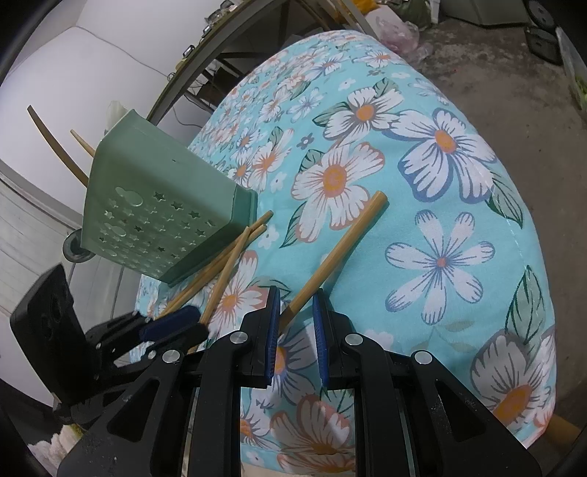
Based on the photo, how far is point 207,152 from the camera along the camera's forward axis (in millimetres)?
386

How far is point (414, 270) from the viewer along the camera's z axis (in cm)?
8.8

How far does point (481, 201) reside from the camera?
0.252ft

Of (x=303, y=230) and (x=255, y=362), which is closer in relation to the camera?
(x=255, y=362)

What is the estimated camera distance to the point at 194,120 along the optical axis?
5.836 ft

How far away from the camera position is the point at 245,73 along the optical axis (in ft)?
4.938

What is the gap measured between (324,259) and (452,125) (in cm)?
11.2

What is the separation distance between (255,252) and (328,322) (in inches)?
3.49

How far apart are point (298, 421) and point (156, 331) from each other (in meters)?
0.131

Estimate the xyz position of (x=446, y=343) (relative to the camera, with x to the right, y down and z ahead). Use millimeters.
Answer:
(58, 41, 70)

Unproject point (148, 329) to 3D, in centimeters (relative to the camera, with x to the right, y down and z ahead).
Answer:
(-12.5, 7.2, 14.4)

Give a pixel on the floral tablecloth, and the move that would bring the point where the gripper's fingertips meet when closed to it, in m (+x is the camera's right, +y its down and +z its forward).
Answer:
(440,184), offset (0.066, -0.064, -0.038)

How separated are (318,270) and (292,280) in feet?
0.077

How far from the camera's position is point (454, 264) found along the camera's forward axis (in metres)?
0.078

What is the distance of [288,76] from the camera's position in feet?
0.914

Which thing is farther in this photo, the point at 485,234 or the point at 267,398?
the point at 267,398

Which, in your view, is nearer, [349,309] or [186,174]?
[349,309]

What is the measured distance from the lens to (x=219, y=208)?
0.539 ft
